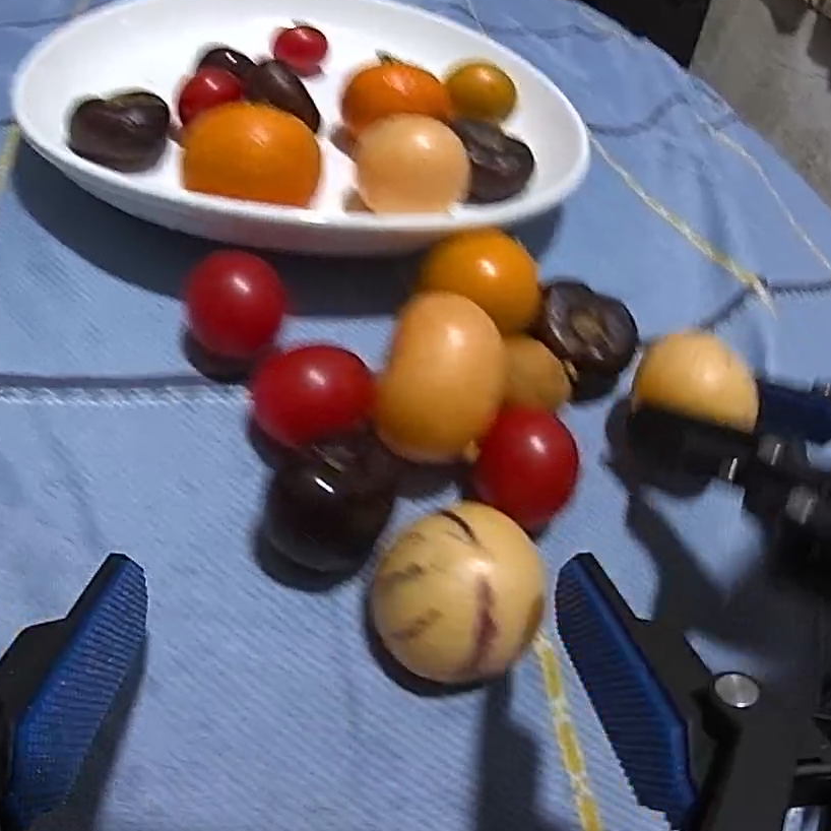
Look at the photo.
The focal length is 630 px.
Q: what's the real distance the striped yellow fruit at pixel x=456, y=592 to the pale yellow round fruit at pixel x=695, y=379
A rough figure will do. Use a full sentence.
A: Taking depth into account, the striped yellow fruit at pixel x=456, y=592 and the pale yellow round fruit at pixel x=695, y=379 are 0.10 metres apart.
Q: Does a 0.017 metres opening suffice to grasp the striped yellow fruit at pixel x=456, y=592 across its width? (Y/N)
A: N.
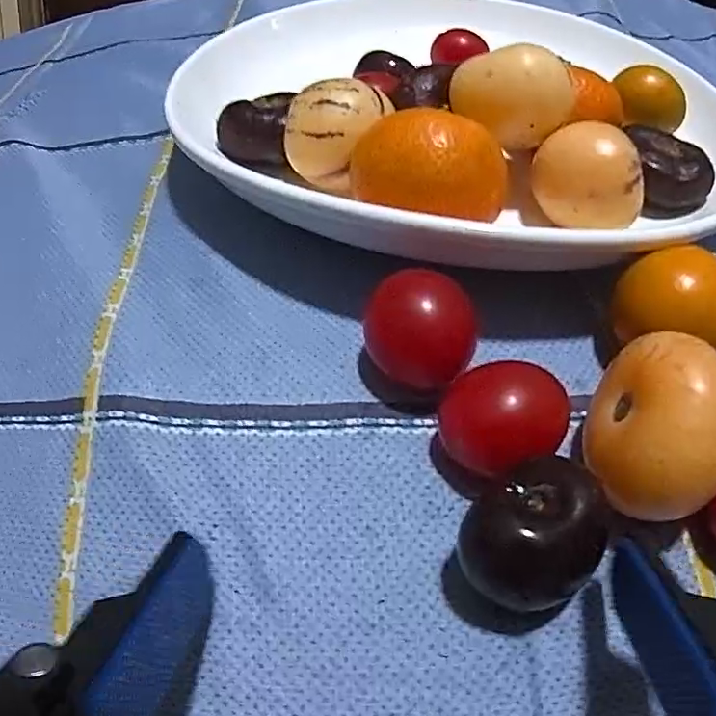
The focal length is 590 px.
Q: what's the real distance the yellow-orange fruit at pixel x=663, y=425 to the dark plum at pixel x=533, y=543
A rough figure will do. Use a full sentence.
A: Taking depth into account, the yellow-orange fruit and the dark plum are 0.04 metres apart.
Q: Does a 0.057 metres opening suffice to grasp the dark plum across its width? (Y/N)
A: Y.
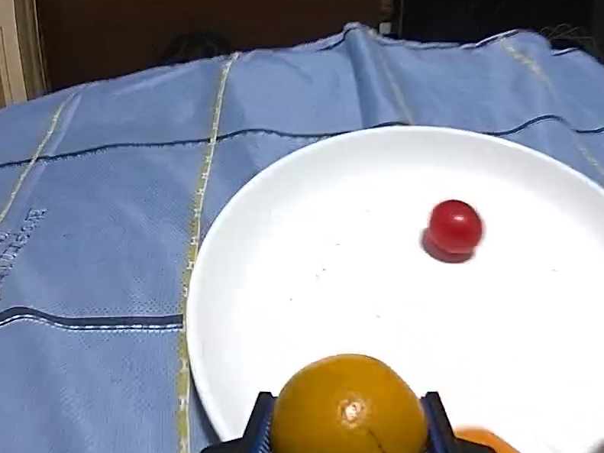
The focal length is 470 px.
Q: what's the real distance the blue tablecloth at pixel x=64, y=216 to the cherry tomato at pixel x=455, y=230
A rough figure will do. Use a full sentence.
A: Taking depth into account, the blue tablecloth and the cherry tomato are 0.25 metres apart.
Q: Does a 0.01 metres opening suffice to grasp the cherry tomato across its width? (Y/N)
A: N.
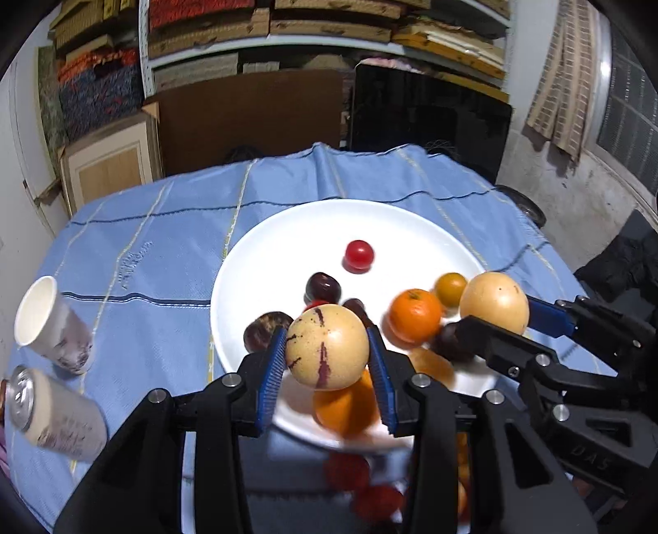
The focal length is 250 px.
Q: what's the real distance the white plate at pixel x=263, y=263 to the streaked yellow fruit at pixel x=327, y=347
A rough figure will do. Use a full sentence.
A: Taking depth into account, the white plate and the streaked yellow fruit are 0.16 metres apart.
